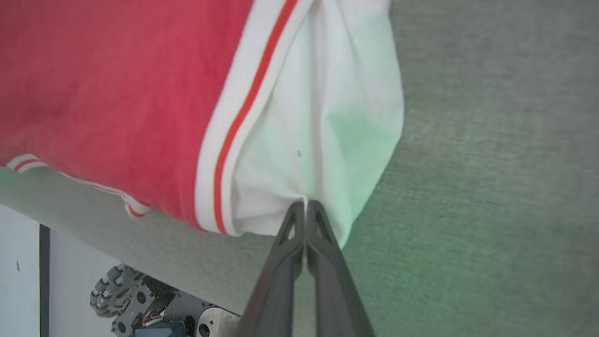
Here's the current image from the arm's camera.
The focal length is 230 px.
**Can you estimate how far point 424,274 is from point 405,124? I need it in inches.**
Best guess: 2.8 inches.

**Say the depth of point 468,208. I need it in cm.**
9.9 centimetres.

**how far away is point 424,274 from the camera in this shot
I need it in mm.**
Estimated at 109 millimetres.

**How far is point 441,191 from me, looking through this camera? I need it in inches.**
Looks like 4.0 inches.

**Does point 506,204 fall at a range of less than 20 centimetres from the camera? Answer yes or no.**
yes

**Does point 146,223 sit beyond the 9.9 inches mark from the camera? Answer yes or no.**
no

